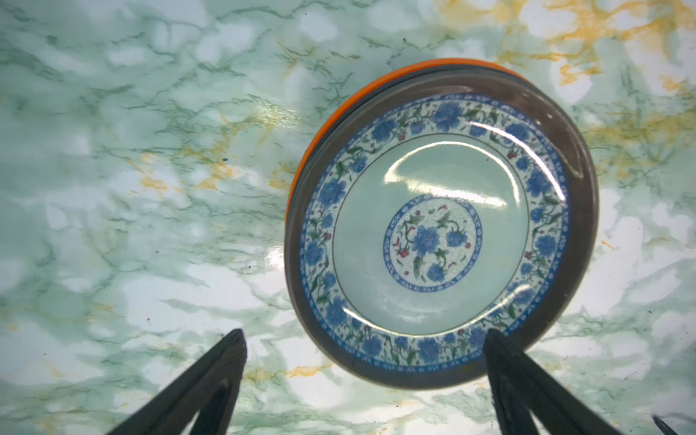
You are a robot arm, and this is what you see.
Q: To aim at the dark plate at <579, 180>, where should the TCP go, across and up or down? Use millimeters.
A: 104 mm right / 45 mm up
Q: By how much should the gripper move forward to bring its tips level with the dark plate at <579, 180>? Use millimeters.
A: approximately 45 mm
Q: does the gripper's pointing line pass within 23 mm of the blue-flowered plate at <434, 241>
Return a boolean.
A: false
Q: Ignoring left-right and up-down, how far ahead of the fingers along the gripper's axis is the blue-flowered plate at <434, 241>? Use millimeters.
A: approximately 43 mm
